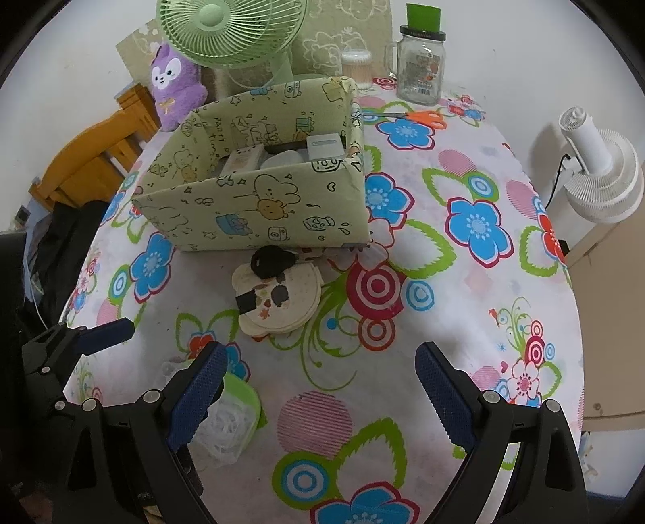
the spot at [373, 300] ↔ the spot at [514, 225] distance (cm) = 19
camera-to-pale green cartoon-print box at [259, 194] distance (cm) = 15
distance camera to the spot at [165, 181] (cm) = 20
